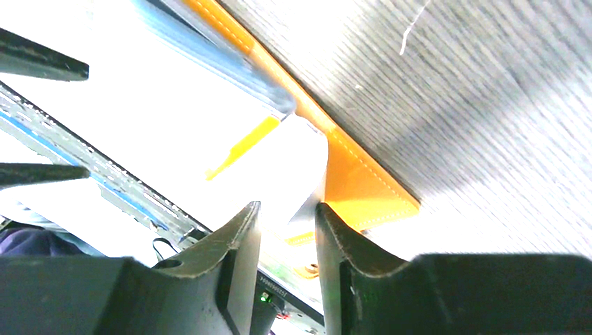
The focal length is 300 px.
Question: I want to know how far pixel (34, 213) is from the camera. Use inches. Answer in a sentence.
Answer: I'd say 26.8 inches.

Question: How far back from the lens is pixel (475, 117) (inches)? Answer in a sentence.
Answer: It's 3.8 inches away.

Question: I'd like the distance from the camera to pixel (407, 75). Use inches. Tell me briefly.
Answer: Roughly 3.8 inches from the viewpoint.

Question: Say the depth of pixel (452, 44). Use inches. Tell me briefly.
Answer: 3.3 inches.

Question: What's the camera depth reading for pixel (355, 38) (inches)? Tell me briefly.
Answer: About 3.7 inches.

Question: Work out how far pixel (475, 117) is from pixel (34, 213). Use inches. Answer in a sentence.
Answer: That's roughly 34.6 inches.

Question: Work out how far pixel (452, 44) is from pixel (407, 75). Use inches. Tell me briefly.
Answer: ~0.6 inches

